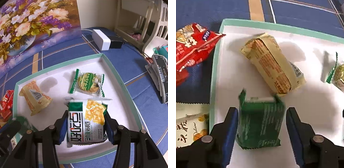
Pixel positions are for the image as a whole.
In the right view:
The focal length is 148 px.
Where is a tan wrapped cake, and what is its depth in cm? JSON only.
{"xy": [274, 64], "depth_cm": 17.7}
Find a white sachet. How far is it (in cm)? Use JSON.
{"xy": [185, 122], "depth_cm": 14.9}
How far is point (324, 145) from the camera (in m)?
0.069
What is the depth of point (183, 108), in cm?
15.8
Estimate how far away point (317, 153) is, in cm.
6.8
